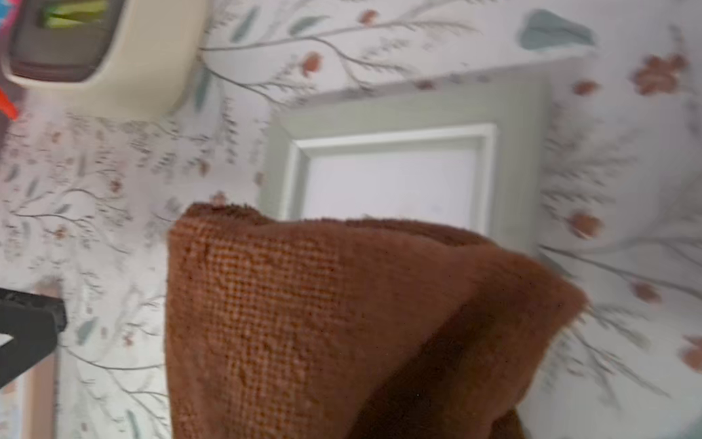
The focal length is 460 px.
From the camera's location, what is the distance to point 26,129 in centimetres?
48.1

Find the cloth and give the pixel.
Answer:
(357, 373)

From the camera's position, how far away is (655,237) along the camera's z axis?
20.0 cm

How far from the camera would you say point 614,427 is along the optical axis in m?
0.190

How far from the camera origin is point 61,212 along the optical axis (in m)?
0.406

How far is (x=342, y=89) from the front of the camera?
11.10 inches

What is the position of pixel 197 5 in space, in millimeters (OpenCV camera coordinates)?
(-118, -152, 338)

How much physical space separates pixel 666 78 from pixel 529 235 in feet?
0.244

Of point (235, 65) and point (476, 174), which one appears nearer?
point (476, 174)

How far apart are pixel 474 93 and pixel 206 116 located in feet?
0.627

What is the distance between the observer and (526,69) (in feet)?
0.775

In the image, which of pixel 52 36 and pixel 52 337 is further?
pixel 52 36

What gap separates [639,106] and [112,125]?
15.08 inches

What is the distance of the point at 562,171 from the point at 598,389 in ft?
0.276

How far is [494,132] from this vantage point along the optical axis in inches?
9.29

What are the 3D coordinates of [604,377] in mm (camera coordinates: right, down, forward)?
(95, 57, 195)

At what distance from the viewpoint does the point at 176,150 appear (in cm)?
34.3

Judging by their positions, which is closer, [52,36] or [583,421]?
[583,421]
